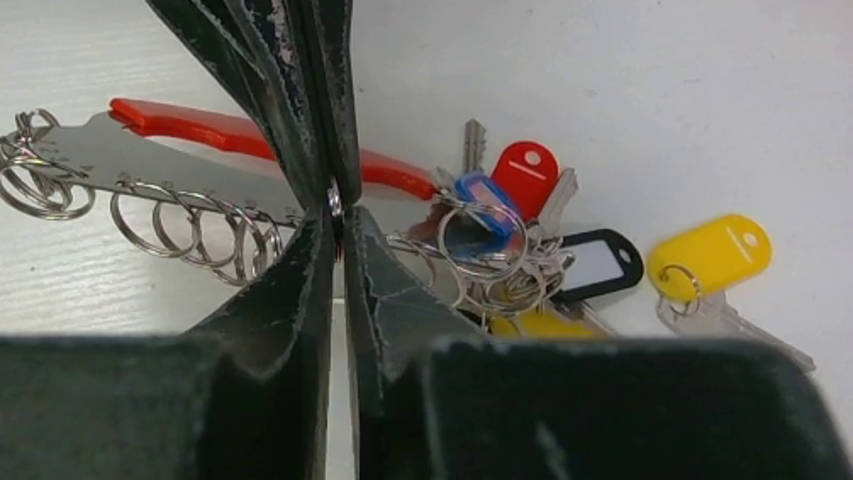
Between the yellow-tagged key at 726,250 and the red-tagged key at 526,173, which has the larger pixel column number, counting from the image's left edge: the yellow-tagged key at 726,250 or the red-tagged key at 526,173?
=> the yellow-tagged key
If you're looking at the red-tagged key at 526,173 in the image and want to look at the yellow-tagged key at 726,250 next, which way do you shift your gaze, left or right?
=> right
